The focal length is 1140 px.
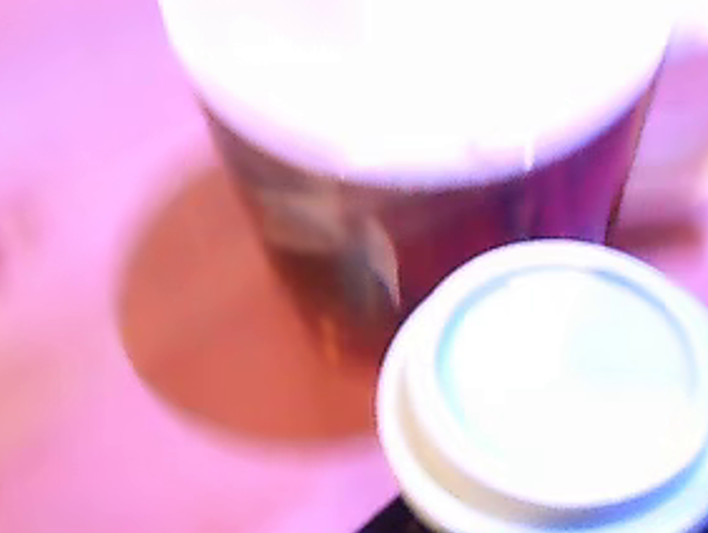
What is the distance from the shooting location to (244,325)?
0.237m

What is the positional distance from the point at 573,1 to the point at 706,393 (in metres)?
0.105

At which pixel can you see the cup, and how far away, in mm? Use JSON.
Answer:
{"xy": [420, 21], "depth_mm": 185}

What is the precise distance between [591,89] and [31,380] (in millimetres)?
129

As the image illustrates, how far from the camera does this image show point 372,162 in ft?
0.519

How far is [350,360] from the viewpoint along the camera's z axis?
228 millimetres

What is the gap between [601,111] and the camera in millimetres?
159

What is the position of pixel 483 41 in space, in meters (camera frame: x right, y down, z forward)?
(0.020, -0.035, 0.178)

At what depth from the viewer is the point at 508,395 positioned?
0.095 meters

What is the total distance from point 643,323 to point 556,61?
80mm

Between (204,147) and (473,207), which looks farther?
(204,147)

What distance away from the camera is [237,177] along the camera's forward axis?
18.4cm

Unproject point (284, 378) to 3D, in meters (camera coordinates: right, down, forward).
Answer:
(-0.013, 0.022, 0.230)

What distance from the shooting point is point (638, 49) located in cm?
16.6

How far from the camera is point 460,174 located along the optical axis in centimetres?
15.8

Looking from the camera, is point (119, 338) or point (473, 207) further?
point (119, 338)

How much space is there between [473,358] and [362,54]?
0.091 meters

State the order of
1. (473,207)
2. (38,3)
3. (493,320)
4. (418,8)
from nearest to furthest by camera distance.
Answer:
(493,320)
(473,207)
(418,8)
(38,3)
